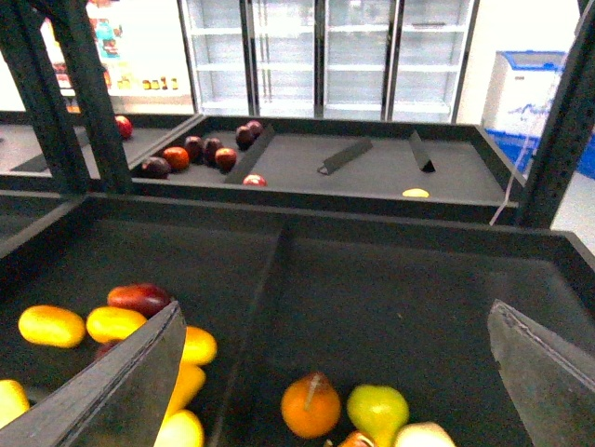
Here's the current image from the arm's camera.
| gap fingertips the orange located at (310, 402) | 41.8 centimeters. |
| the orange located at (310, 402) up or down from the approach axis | Down. |
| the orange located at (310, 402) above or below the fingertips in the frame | Below. |
